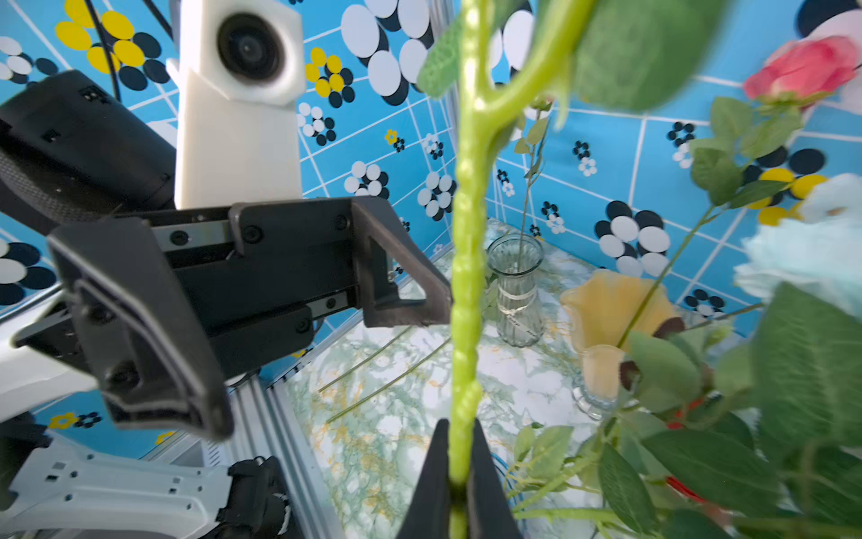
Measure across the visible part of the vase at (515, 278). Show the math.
Actual span ≈ 21.3 cm
Edge pixels: (515, 234), (516, 346)
Span in the image = sqrt((516 - 515)^2 + (346 - 234)^2) = 112 px
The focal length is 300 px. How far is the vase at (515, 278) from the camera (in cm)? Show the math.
Depth = focal length * actual span / span in the image = 300 * 21.3 / 112 = 57.1 cm
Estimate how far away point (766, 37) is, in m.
0.348
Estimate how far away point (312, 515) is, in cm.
48.9
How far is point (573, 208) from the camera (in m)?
0.693
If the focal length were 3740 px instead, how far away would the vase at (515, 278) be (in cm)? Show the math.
Depth = focal length * actual span / span in the image = 3740 * 21.3 / 112 = 711.3 cm
